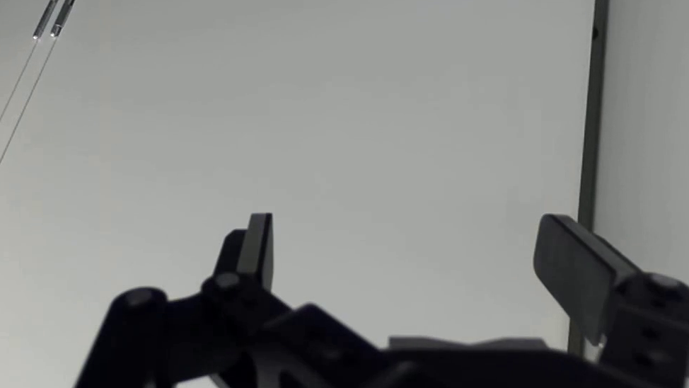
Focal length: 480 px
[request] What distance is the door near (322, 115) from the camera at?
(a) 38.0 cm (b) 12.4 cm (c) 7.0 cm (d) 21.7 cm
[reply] a
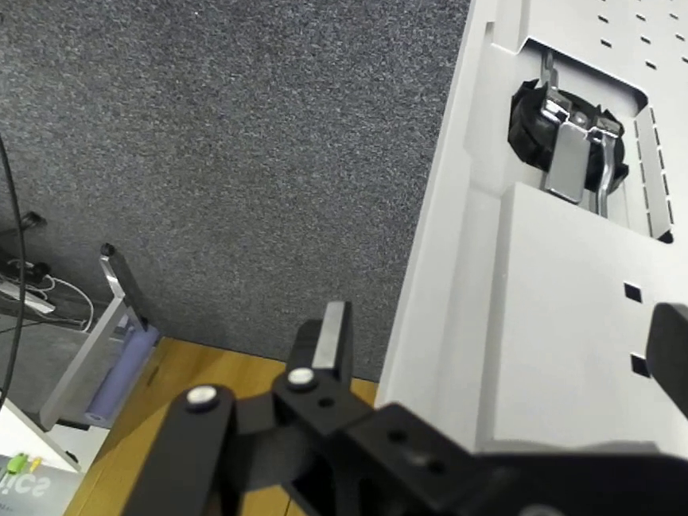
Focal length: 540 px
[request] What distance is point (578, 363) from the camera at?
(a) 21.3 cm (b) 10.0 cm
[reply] a
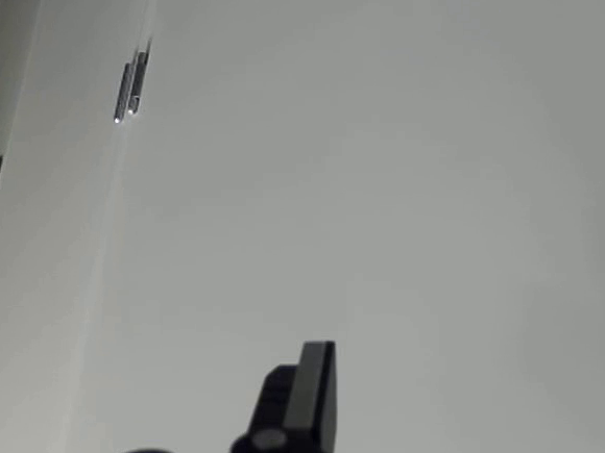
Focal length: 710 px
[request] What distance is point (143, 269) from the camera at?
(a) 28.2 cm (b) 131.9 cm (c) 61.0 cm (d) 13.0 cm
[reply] c
